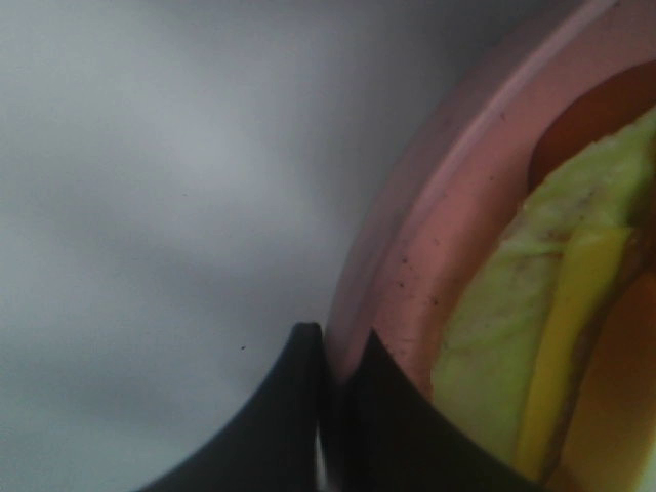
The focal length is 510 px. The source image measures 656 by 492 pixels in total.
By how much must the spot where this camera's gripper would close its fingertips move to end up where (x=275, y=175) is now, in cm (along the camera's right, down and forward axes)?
(-2.2, -5.2, 9.1)

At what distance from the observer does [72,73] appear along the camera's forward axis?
17.3 cm

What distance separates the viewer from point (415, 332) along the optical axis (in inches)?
4.55

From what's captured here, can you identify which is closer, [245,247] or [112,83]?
[112,83]

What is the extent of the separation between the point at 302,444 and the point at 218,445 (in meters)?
0.011

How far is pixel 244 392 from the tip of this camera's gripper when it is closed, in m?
0.137

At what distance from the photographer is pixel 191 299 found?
0.216 meters

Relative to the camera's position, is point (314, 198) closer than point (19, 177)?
No

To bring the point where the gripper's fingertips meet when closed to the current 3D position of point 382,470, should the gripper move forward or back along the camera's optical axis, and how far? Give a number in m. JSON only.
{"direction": "back", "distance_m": 0.057}

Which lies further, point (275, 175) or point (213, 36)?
point (275, 175)

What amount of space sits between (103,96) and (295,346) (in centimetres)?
12.6

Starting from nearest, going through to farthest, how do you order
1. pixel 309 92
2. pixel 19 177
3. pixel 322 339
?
pixel 322 339 < pixel 19 177 < pixel 309 92

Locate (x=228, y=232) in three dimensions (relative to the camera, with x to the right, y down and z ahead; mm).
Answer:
(-41, 2, 212)

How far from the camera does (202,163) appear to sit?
0.199 metres

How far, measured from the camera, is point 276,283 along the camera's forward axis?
9.00 inches

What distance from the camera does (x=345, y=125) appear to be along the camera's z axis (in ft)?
0.704

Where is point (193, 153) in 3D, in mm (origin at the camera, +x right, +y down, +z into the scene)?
(-52, -28, 196)

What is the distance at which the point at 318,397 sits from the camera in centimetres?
9.8

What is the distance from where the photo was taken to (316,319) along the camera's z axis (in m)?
0.242

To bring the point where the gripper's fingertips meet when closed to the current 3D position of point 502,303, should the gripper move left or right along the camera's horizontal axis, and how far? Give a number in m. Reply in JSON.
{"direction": "right", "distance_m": 0.039}

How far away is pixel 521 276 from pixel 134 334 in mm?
160

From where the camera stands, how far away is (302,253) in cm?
22.8

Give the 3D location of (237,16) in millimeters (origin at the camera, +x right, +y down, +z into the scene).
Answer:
(-33, -76, 187)

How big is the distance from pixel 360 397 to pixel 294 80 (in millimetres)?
145

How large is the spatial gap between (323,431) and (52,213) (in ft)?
0.454

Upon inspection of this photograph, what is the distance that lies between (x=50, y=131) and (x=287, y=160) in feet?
0.280

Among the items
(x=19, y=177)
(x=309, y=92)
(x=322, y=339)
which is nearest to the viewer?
(x=322, y=339)
